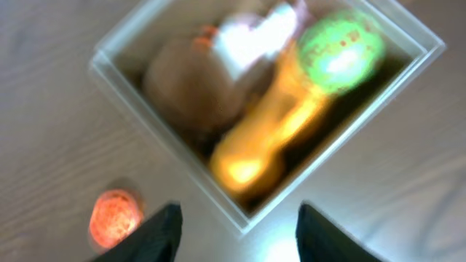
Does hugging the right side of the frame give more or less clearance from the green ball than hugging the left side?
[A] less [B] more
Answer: A
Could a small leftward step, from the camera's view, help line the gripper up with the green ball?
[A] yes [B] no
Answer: B
